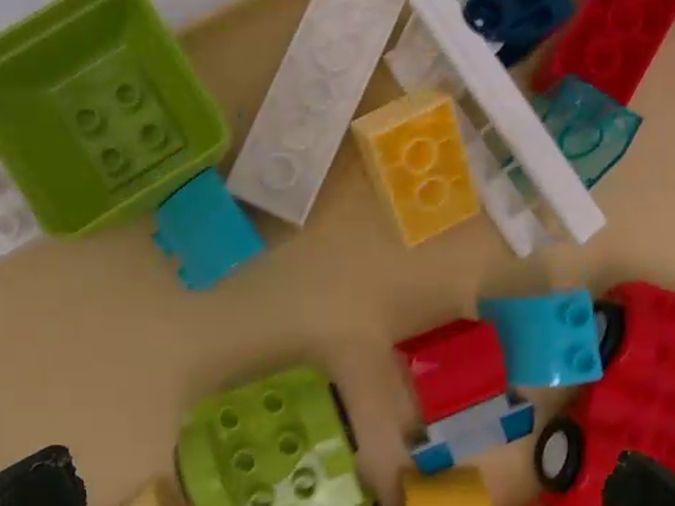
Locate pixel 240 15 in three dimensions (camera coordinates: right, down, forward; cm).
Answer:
(-3.7, -9.1, 21.3)

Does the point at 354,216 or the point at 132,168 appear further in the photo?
the point at 354,216

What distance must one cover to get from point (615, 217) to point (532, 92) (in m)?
0.061

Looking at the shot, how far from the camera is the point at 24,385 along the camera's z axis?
0.674 feet

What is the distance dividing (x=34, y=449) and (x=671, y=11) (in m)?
0.291

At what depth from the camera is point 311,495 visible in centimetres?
18.7

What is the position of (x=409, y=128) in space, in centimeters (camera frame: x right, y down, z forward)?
(2.5, -4.2, 18.7)

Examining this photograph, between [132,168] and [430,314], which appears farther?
[430,314]

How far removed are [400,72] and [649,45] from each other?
9.2 cm

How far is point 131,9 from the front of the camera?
6.97 inches

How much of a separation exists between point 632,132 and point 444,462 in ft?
0.450

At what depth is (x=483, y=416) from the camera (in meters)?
0.198

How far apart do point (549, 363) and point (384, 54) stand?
0.436 feet

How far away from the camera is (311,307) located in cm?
21.3

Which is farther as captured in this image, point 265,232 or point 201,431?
point 265,232

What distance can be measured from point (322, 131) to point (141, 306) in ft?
0.316

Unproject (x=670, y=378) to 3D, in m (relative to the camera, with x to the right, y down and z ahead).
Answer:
(0.122, 0.046, 0.195)

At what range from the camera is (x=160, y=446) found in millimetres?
207

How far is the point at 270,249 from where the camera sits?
21.3cm

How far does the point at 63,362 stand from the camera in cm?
20.7

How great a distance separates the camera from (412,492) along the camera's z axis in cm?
19.9
